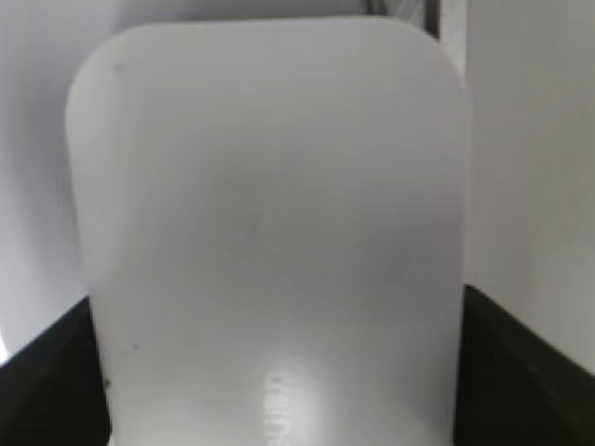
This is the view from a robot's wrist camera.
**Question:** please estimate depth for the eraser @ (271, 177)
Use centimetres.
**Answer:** Measured from the camera, the eraser @ (271, 177) is 8.9 centimetres away.

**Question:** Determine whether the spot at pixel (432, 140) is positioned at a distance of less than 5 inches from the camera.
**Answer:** yes

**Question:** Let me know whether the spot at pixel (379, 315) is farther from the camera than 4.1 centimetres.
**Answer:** yes

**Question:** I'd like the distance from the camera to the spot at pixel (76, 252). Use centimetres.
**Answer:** In camera coordinates, the spot at pixel (76, 252) has a depth of 14.4 centimetres.

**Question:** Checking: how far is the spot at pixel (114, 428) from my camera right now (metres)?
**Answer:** The estimated depth of the spot at pixel (114, 428) from the camera is 0.106 metres.

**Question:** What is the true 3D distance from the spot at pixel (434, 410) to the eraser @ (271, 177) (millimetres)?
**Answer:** The Euclidean distance from the spot at pixel (434, 410) to the eraser @ (271, 177) measures 51 millimetres.

